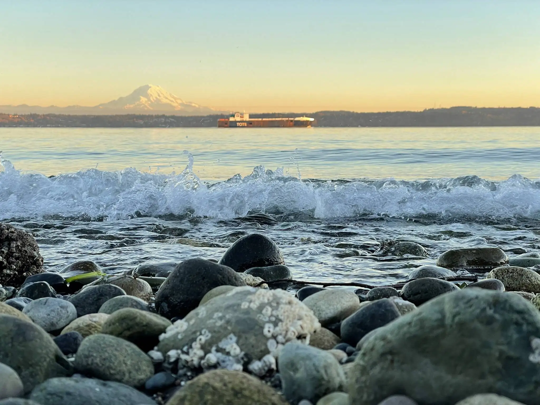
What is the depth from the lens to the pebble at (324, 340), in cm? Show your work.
Opposite edges: (311, 334), (337, 343)
True size across the view ≈ 13.7 cm
Size in the image = √((337 − 311)² + (343 − 334)²) = 28 px
Focal length ≈ 530 px
Depth = focal length × true size / size in the image = 530 × 13.7 / 28 = 259.3 cm
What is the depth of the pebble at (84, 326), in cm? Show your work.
Opposite edges: (60, 333), (108, 317)
True size across the view ≈ 26.3 cm
Size in the image = √((108 − 60)² + (333 − 317)²) = 51 px
Depth = focal length × true size / size in the image = 530 × 26.3 / 51 = 273.3 cm
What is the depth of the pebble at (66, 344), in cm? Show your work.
Opposite edges: (60, 349), (80, 333)
True size across the view ≈ 11.9 cm
Size in the image = √((80 − 60)² + (349 − 333)²) = 26 px
Depth = focal length × true size / size in the image = 530 × 11.9 / 26 = 242.6 cm
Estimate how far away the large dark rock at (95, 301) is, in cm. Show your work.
Opposite edges: (76, 317), (123, 290)
True size across the view ≈ 34.9 cm
Size in the image = √((123 − 76)² + (317 − 290)²) = 54 px
Depth = focal length × true size / size in the image = 530 × 34.9 / 54 = 342.5 cm
